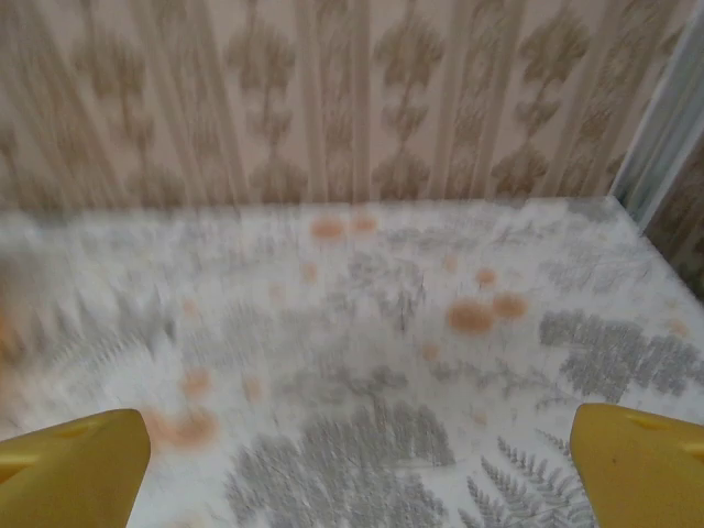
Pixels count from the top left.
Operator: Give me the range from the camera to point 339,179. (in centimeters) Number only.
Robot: 49.8
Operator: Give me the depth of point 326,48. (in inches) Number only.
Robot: 15.7
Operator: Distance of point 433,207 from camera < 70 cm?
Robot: Yes
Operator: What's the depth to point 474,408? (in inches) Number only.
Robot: 12.6
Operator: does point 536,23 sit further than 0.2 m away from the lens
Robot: Yes
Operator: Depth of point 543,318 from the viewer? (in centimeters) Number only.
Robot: 38.0
